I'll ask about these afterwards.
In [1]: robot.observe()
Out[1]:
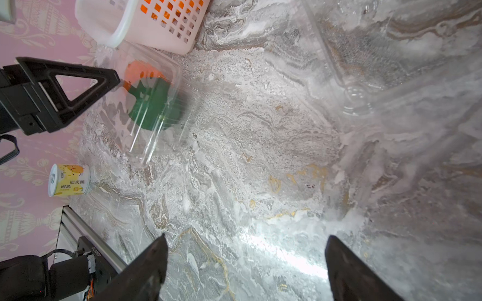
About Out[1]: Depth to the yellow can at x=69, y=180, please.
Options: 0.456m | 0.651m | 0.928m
0.456m
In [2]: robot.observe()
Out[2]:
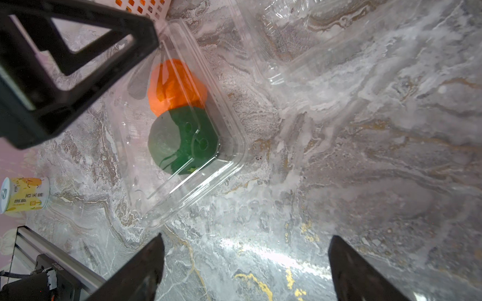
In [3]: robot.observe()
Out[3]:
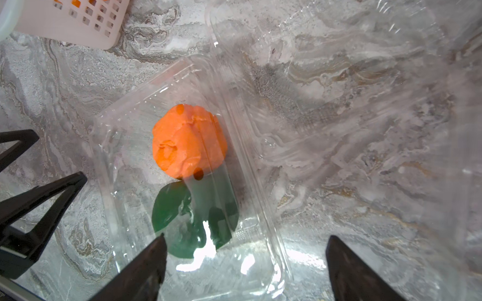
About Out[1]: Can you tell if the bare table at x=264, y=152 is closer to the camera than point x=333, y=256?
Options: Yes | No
No
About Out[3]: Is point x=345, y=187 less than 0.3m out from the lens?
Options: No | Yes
Yes
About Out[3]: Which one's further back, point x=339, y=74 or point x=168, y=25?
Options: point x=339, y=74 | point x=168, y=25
point x=168, y=25
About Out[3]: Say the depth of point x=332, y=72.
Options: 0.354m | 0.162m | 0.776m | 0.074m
0.162m
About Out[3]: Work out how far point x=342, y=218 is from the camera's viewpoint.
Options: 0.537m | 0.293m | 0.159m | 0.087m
0.159m
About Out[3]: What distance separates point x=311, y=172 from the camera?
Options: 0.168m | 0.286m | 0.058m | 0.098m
0.168m
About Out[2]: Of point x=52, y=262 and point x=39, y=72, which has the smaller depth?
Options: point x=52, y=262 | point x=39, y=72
point x=39, y=72
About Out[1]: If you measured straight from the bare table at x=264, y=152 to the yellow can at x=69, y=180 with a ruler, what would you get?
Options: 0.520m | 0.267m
0.520m
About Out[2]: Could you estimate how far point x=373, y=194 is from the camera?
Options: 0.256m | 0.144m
0.144m
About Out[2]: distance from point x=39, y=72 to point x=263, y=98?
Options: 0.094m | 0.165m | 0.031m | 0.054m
0.165m
